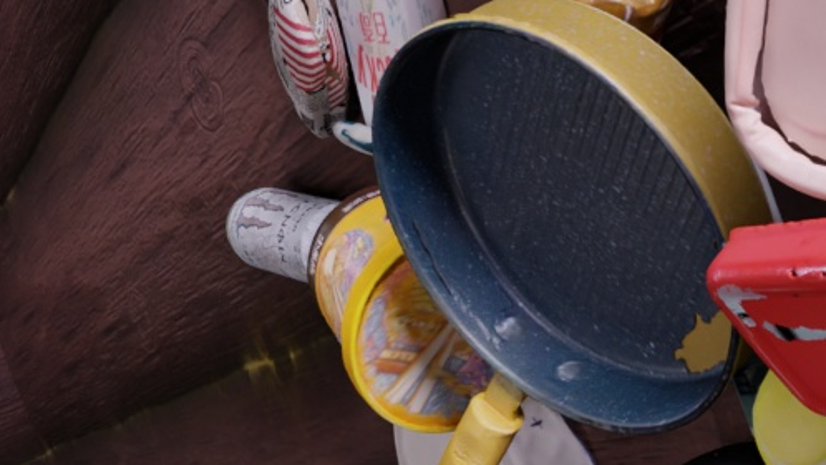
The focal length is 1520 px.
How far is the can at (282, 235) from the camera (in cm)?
103.5
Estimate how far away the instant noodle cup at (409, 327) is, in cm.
84.1
